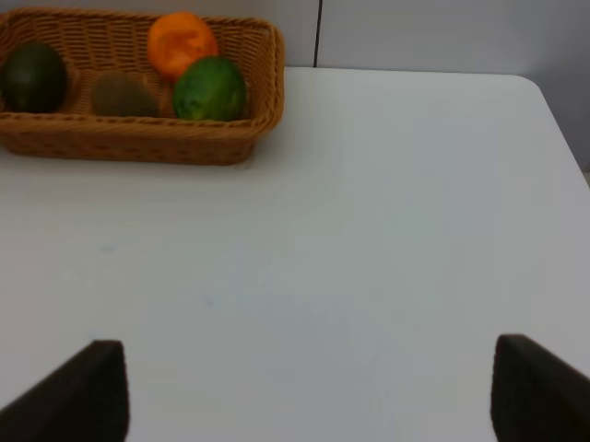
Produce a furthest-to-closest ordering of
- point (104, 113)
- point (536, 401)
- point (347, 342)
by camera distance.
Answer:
point (104, 113), point (347, 342), point (536, 401)

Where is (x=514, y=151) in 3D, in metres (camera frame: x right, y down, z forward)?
(0.224, -0.073, 0.583)

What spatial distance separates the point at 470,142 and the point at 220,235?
0.28 metres

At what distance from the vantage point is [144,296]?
1.442 feet

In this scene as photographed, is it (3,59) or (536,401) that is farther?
(3,59)

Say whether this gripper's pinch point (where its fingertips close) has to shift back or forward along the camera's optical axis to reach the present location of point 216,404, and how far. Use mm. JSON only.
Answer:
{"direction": "forward", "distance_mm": 264}

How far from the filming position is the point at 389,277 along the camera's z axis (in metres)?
0.47

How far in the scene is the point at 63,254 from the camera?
463 millimetres

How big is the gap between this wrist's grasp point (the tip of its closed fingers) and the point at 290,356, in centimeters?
29.8

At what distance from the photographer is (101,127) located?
0.47 metres

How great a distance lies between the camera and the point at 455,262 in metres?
0.48

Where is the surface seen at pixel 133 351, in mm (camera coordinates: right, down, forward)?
(-119, 93, 408)

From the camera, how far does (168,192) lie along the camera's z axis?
0.52 m

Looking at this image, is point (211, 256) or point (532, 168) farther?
point (532, 168)

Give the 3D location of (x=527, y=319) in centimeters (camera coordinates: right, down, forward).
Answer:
(18.1, 7.6, 44.4)

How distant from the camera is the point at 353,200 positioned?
523mm

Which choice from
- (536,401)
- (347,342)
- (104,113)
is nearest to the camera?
(536,401)

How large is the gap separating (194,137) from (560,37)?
438mm

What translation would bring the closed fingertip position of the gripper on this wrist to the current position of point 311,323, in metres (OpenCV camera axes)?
(0.008, 0.048, 0.311)

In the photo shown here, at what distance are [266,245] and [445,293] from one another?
15.3 centimetres

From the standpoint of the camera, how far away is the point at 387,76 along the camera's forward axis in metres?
0.66

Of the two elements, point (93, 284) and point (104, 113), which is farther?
point (104, 113)

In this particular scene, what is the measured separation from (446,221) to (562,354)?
0.481 feet

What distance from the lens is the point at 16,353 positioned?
402 mm

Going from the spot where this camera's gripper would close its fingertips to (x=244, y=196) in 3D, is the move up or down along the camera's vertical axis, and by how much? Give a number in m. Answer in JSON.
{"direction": "up", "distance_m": 0.054}

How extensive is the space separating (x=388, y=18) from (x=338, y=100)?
0.10 metres

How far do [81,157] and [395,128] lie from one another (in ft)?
1.04
